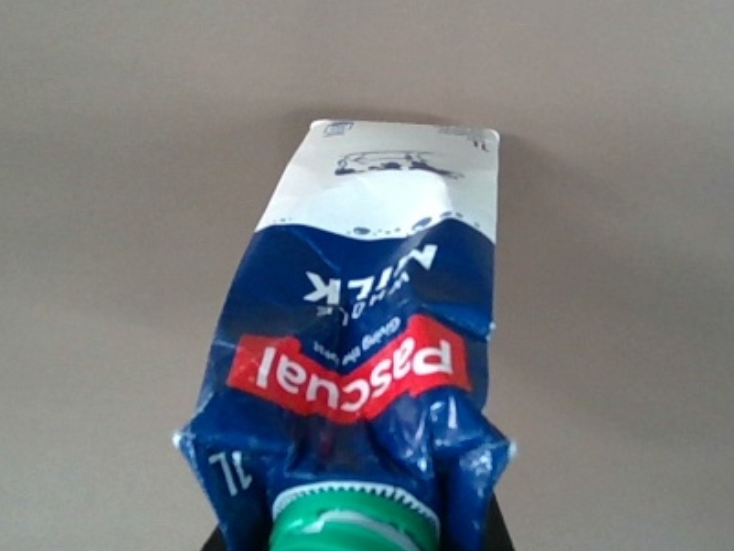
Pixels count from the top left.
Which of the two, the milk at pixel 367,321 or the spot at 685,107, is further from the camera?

spot at 685,107

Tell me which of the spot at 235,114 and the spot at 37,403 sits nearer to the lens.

spot at 235,114

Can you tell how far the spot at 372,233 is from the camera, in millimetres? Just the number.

181

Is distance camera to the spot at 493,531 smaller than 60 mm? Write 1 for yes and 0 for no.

0

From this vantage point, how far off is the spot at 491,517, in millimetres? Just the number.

138

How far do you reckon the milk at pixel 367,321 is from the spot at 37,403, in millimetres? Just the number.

318

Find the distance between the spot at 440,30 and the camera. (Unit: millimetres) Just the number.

288

